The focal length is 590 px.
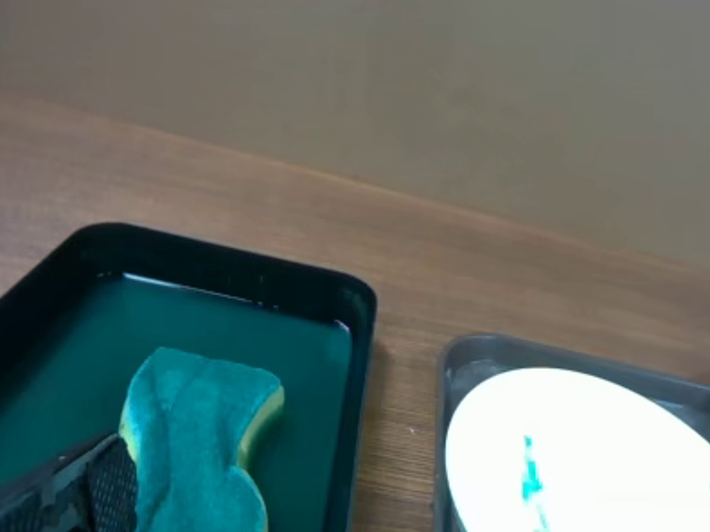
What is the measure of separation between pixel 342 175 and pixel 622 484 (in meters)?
0.405

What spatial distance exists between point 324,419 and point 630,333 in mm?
292

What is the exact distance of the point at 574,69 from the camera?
0.528m

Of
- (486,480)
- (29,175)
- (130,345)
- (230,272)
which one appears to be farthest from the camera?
(29,175)

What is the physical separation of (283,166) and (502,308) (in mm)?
277

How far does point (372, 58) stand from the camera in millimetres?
551

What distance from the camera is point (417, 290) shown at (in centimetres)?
46.7

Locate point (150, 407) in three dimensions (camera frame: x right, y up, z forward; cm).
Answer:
(-9.1, -6.4, 27.6)

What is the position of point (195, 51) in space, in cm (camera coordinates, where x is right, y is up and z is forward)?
(-15.0, 20.4, 57.2)

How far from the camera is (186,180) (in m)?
0.543

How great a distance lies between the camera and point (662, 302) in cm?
53.1

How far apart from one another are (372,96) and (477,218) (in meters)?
0.165

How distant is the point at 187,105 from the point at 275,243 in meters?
0.211

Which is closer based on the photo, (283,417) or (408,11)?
(283,417)

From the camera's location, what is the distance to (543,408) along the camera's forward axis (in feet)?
1.162

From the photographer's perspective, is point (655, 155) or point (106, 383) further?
point (655, 155)

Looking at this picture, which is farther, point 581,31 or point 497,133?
point 497,133

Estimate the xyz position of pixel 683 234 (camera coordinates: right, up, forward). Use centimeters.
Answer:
(36.1, 3.4, 60.0)

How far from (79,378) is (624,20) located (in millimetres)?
510

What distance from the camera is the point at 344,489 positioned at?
10.60 inches

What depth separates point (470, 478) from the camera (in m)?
0.295

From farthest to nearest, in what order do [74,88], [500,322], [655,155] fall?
[74,88] > [655,155] > [500,322]

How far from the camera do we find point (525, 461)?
324 mm
